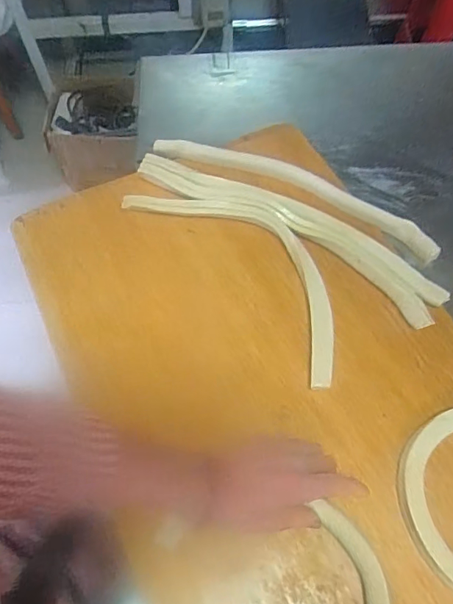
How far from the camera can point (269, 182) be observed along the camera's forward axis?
60.4 centimetres

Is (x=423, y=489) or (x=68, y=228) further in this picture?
(x=68, y=228)

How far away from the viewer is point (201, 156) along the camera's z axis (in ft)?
2.009

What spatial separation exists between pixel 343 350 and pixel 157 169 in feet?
1.103

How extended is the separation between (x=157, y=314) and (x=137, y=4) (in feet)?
4.456

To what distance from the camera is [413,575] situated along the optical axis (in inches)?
16.28

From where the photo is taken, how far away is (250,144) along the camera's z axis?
0.655m

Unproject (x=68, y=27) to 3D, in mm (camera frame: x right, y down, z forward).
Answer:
(-517, -897, 1499)

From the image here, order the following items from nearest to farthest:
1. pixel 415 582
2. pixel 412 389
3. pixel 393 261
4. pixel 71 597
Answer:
pixel 71 597
pixel 415 582
pixel 412 389
pixel 393 261

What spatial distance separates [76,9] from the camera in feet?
4.958

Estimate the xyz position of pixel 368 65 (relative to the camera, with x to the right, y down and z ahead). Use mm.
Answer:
(229, -384, 744)

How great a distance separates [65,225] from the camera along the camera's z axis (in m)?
0.588

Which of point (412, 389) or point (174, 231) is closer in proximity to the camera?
point (412, 389)

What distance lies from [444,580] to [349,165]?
502 mm

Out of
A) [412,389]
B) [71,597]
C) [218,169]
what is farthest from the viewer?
[218,169]

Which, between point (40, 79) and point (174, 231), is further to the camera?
point (40, 79)

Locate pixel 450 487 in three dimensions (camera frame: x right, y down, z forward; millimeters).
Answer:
(218, 181, 447)

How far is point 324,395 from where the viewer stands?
486mm

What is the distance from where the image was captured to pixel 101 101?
1.476 m

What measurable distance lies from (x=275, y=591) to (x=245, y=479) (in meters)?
0.119

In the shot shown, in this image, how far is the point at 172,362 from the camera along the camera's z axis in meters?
0.517

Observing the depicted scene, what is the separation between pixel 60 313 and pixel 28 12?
1.335 meters

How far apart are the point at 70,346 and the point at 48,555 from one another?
0.223 m
